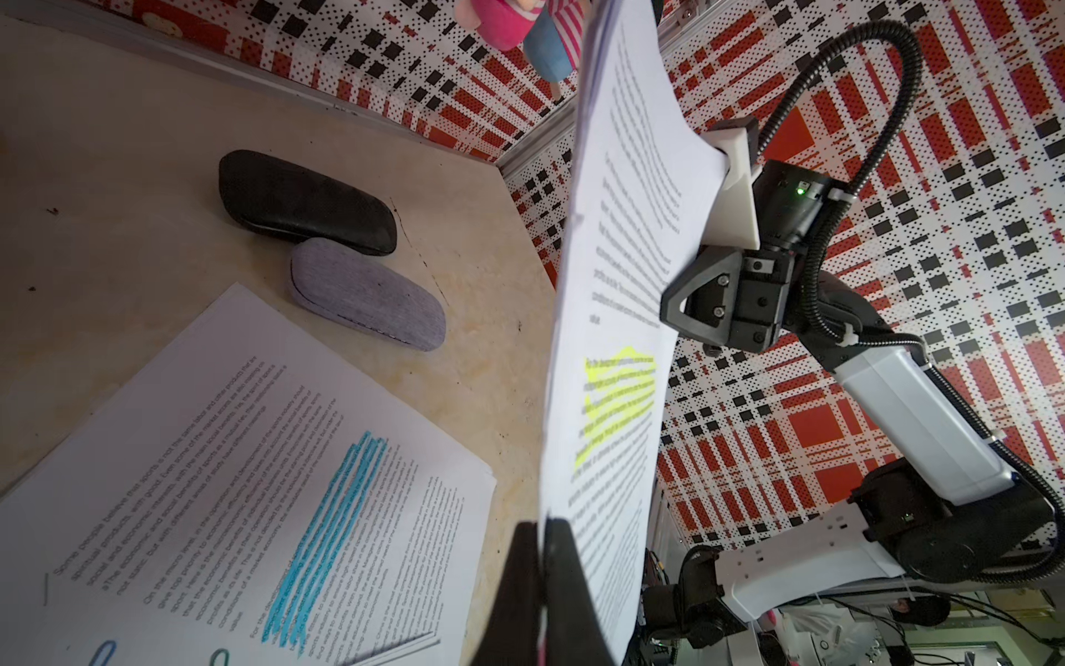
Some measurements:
[request] How wide is the black case @ x=283, y=200 where the fingers would close on it (centimeters)?
[reply] 6.3 centimetres
[request] Please, the length of the grey case @ x=341, y=285 (centimeters)?
[reply] 15.5 centimetres
[request] I'm about to grab the grey case @ x=341, y=285. How wide is it (centimeters)?
[reply] 6.1 centimetres
[request] Hey, which is nearer the camera, the black case @ x=283, y=200 or the blue paperclip @ x=108, y=646?
[reply] The blue paperclip
